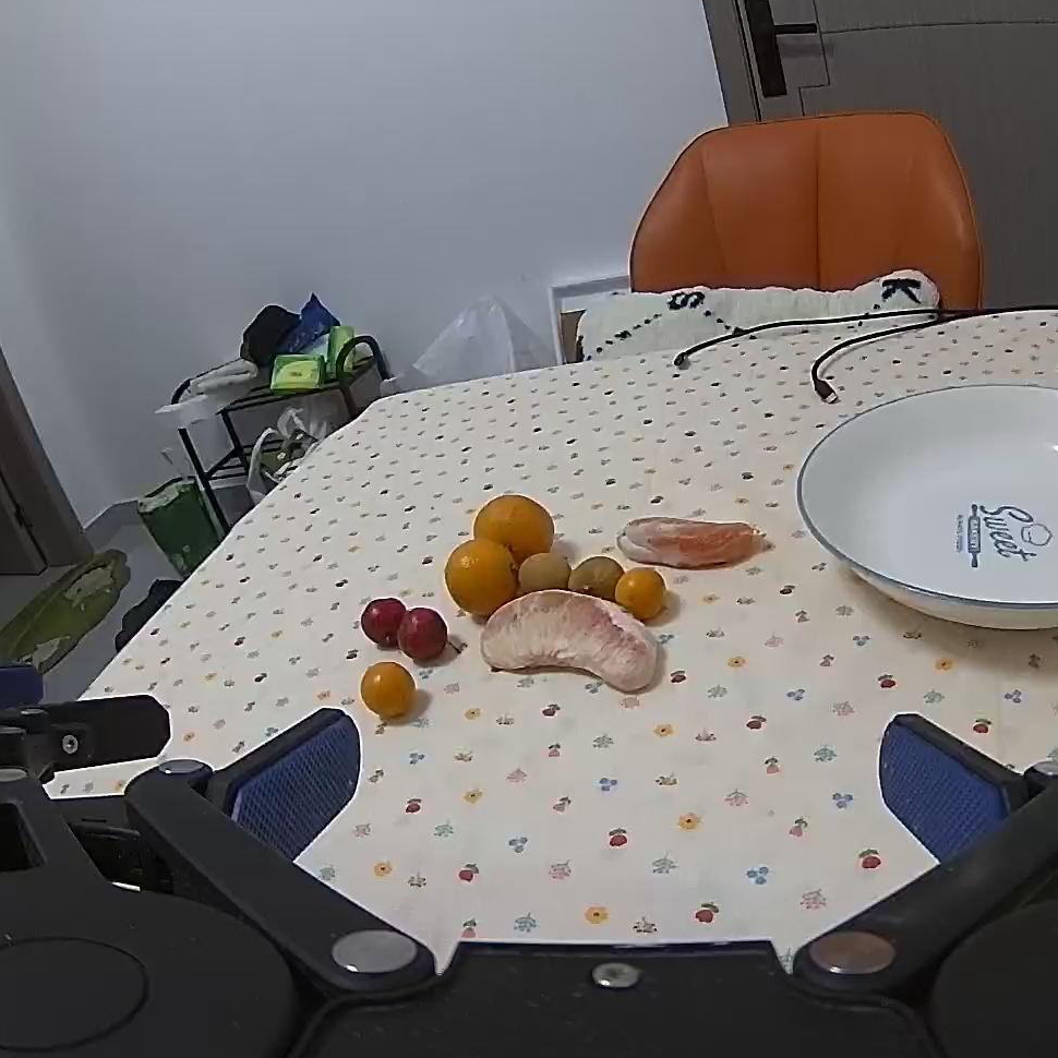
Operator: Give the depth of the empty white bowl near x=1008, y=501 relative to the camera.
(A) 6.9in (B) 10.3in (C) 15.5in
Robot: (C) 15.5in
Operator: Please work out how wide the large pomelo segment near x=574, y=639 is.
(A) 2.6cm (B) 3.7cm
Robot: (B) 3.7cm
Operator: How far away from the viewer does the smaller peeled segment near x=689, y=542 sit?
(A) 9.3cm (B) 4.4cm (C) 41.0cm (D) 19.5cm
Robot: (C) 41.0cm
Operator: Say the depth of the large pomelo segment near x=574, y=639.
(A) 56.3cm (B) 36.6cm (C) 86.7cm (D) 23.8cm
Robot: (B) 36.6cm
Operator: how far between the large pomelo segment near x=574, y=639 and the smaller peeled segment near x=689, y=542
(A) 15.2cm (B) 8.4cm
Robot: (B) 8.4cm
